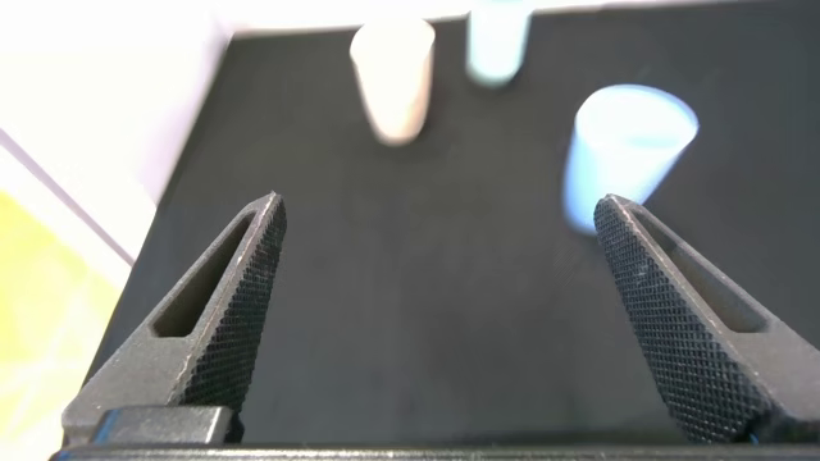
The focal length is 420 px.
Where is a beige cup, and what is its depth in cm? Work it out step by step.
Location: (391, 46)
Edge pixels: (359, 82), (431, 82)
Apparent size = 431 - 359 = 72 px
True size ~ 7.1 cm
Depth = focal length * true size / apparent size = 420 * 7.1 / 72 = 41.4 cm
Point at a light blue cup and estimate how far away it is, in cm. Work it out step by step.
Location: (636, 123)
Edge pixels: (575, 125), (656, 185)
Apparent size = sqrt((656 - 575)**2 + (185 - 125)**2) = 101 px
True size ~ 7.5 cm
Depth = focal length * true size / apparent size = 420 * 7.5 / 101 = 31.2 cm
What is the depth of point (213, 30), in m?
0.61
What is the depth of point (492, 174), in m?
0.42
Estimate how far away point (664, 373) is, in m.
0.09
